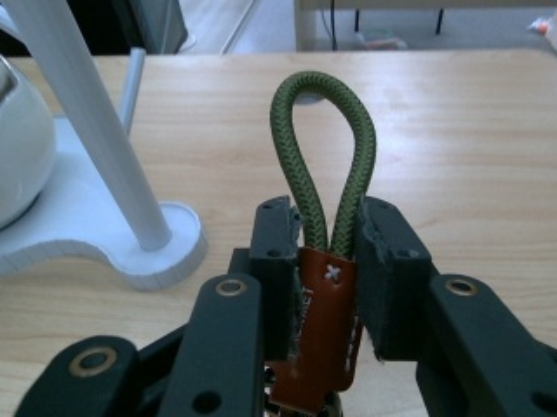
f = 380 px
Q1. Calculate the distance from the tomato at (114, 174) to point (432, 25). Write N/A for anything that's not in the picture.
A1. N/A

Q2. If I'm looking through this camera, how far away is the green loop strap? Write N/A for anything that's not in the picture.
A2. 0.296 metres

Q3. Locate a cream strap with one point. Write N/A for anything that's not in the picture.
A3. N/A

